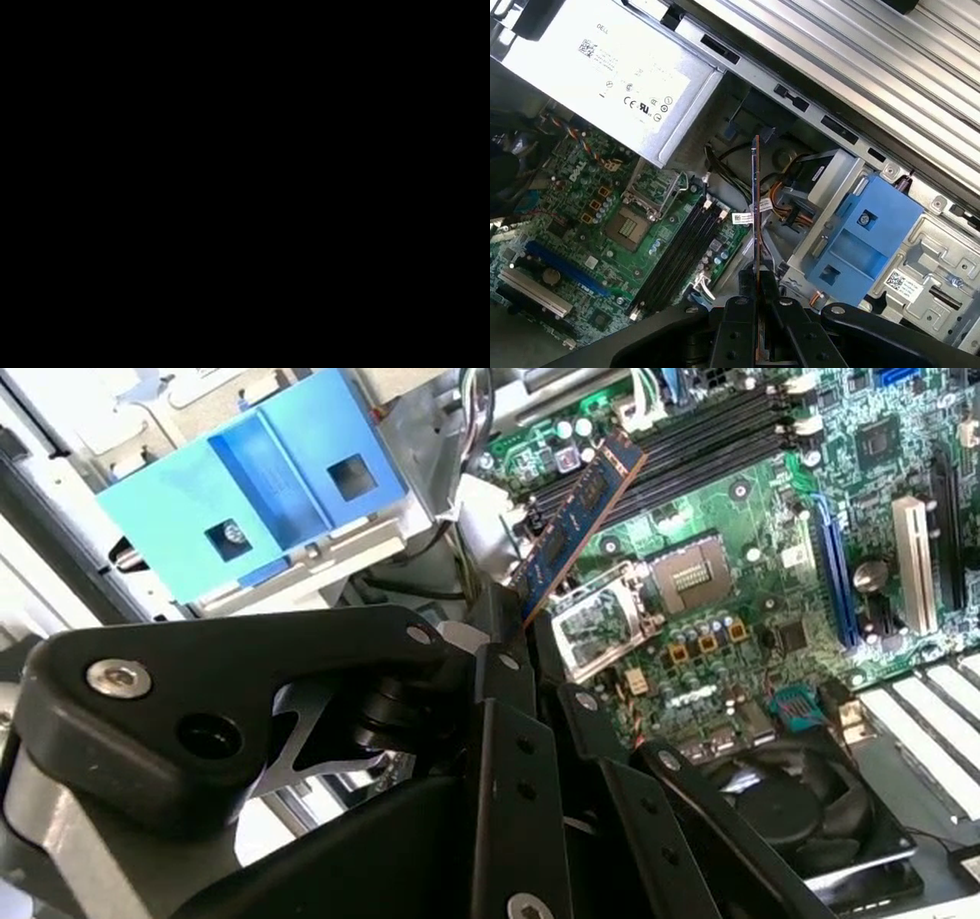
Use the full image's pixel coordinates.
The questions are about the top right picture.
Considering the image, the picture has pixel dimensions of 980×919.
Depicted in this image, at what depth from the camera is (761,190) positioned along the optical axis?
341 millimetres

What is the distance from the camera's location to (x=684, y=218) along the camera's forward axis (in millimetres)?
348

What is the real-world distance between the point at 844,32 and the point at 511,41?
324 mm

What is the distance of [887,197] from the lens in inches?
7.65

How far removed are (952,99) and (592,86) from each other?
0.384 meters

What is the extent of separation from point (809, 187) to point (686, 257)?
18.7 cm

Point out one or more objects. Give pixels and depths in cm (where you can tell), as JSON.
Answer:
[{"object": "blue plastic drive bracket", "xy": [856, 230], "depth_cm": 19.5}, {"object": "ram", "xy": [756, 215]}]

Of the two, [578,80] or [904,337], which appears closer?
[904,337]

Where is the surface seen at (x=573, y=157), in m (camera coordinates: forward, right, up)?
(0.345, -0.185, 0.034)

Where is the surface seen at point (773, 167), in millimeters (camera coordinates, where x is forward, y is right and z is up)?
(356, 44, 24)

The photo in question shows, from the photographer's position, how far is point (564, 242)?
0.349 metres

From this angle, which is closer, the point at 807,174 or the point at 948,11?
the point at 807,174

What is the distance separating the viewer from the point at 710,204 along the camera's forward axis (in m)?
0.335

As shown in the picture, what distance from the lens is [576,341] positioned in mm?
355

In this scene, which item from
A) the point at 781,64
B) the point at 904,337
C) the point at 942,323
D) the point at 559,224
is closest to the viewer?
the point at 904,337

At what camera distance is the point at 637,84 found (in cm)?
20.2

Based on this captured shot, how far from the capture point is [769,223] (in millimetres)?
352

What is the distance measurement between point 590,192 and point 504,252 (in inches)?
4.87
